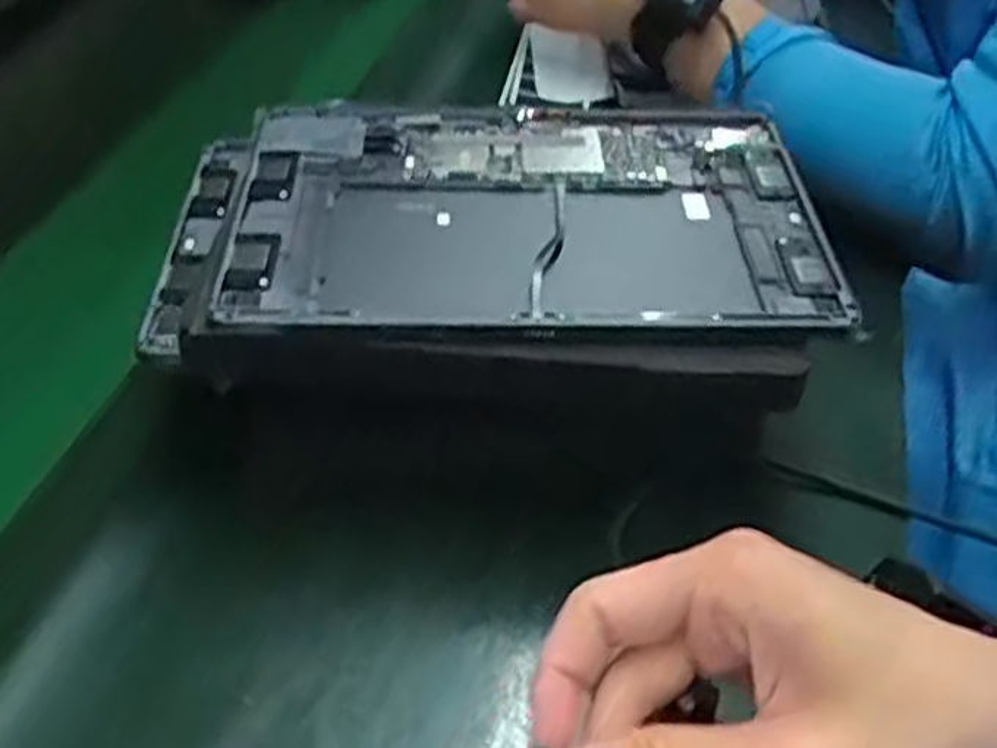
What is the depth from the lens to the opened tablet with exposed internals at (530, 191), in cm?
44.9
